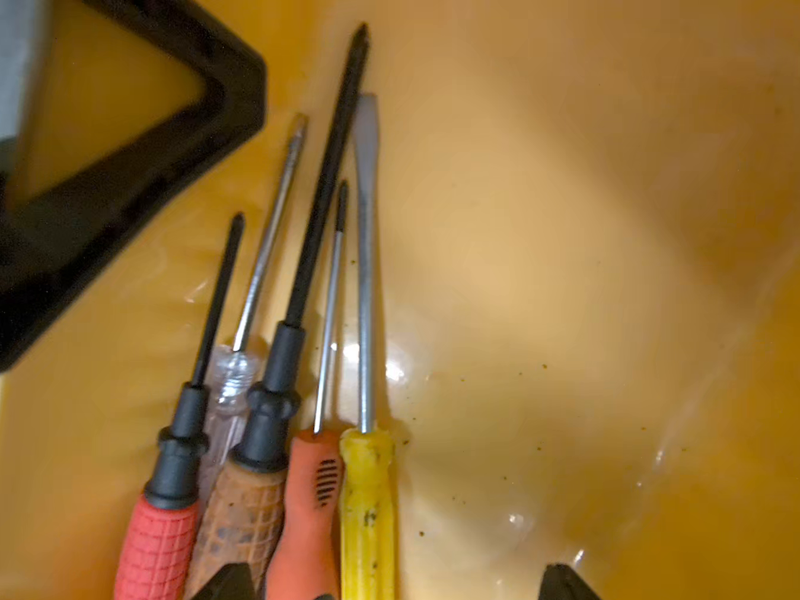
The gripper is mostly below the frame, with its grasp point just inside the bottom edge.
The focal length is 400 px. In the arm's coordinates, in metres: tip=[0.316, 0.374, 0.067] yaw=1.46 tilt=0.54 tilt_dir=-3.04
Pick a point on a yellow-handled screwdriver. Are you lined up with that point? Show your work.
Yellow-handled screwdriver: pixel (366, 443)
Spot straight below the gripper: (396, 539)
Gap right in the picture ≈ -0.008 m
Gap up in the picture ≈ 0.027 m
Picture right, in the arm's axes = (cos(yaw), sin(yaw)) = (cos(1.46), sin(1.46)) = (0.111, 0.994)
Picture up, in the arm's axes = (-sin(yaw), cos(yaw)) = (-0.994, 0.111)
Move = gap right * picture right + gap up * picture up = -0.008 * (0.111, 0.994) + 0.027 * (-0.994, 0.111) = (-0.028, -0.005) m
Goal = tip + move = (0.316, 0.374) + (-0.028, -0.005) = (0.288, 0.369) m
Distance to move = sqrt((-0.028)^2 + (-0.005)^2) = 0.028 m
Lined up (within 0.02 m)? 0.028 >= 0.02, so no
